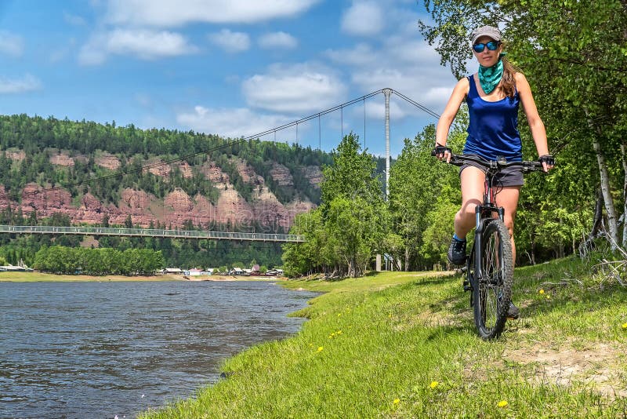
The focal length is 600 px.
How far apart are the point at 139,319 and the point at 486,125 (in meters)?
22.8

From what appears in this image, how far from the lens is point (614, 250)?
1046 cm

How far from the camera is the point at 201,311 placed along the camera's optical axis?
3103cm

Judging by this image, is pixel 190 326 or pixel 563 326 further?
pixel 190 326

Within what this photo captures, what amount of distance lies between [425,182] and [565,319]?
65996mm

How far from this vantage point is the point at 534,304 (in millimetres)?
8758

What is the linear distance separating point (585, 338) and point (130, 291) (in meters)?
69.7

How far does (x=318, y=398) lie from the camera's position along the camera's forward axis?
18.7ft

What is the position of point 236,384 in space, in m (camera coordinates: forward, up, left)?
(8.52, -2.47, 1.09)

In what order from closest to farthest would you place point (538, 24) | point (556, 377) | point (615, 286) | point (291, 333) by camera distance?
point (556, 377)
point (615, 286)
point (538, 24)
point (291, 333)

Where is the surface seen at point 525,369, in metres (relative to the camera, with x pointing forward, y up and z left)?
(5.02, -1.33, -1.77)

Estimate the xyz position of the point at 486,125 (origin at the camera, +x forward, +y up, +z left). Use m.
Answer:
(6.09, 0.85, -1.75)

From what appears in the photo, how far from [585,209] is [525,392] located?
117ft

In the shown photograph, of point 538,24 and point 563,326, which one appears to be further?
point 538,24

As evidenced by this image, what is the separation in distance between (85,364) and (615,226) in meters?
13.9

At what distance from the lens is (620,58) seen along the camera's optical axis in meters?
9.66

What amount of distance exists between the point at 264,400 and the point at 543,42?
25.7ft

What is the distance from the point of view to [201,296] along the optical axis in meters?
51.4

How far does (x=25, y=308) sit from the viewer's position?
117 feet

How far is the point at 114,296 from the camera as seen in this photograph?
2076 inches

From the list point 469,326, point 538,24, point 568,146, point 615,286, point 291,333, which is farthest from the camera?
point 291,333

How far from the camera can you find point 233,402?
702 cm

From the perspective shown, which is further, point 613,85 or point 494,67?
point 613,85
